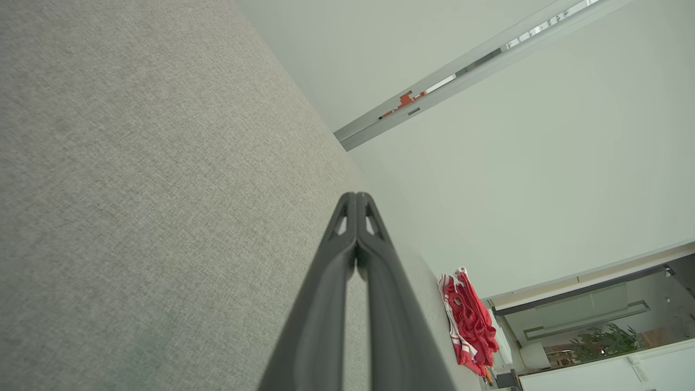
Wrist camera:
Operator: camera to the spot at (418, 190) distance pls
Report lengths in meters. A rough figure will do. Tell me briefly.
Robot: The spot at (418, 190) has a depth from the camera of 0.90 meters.
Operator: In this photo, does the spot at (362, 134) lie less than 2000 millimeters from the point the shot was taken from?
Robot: yes
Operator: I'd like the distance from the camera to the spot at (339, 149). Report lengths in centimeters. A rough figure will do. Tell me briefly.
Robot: The spot at (339, 149) appears at a camera distance of 45 centimeters.
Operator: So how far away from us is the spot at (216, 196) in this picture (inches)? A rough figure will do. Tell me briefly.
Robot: Relative to the camera, the spot at (216, 196) sits at a depth of 8 inches.
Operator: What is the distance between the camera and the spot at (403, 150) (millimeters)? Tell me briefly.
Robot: The camera sees the spot at (403, 150) at a depth of 824 millimeters.
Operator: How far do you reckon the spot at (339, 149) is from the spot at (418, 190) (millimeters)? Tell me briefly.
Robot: Straight-line distance, the spot at (339, 149) to the spot at (418, 190): 525 millimeters.
